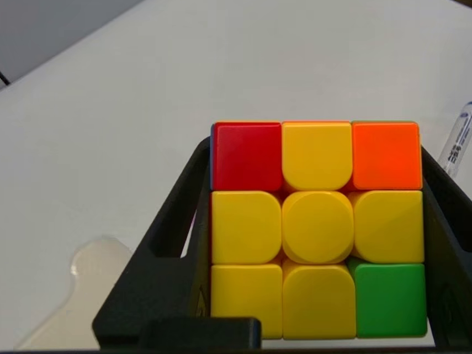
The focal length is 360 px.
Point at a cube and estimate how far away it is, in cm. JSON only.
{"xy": [317, 228], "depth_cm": 9.6}
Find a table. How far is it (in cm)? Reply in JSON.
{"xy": [145, 95], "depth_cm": 32.4}
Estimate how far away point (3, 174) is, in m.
0.274
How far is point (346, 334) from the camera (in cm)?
9.3
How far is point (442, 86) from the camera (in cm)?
34.7
